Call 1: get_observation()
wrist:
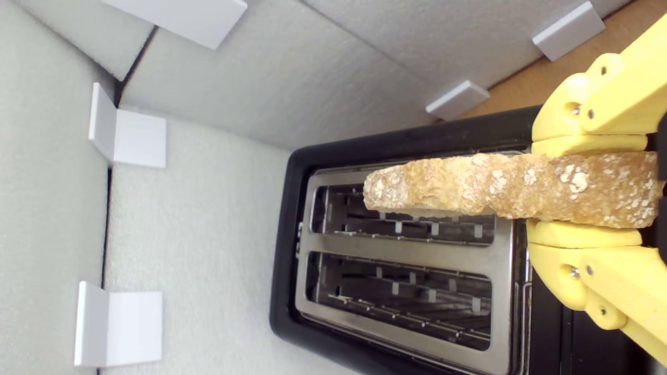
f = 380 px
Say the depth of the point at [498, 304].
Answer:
0.267 meters
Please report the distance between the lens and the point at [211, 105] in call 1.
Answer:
0.518 meters
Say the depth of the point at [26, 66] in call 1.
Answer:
0.349 meters
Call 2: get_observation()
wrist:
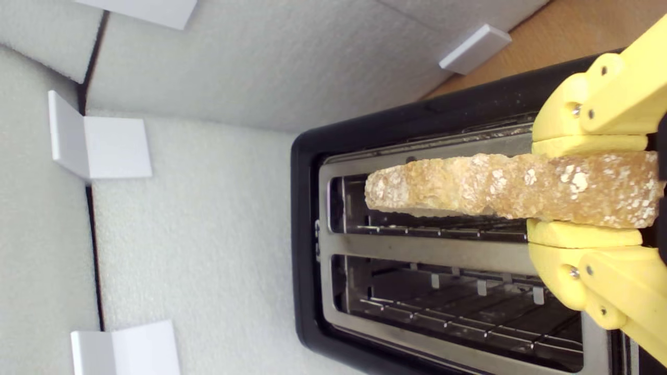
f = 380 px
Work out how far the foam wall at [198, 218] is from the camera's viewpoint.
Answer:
0.428 meters
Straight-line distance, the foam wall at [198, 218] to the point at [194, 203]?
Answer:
0.018 meters
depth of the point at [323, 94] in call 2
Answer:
0.481 meters
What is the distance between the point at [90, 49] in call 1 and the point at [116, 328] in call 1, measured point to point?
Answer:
0.298 meters
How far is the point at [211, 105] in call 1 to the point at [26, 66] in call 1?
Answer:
0.208 meters
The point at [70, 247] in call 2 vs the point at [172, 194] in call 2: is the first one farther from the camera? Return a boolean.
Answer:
false
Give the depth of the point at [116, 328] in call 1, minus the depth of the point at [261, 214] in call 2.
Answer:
-0.077 meters
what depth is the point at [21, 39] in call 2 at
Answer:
0.333 meters
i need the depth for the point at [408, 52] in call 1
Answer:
0.465 meters
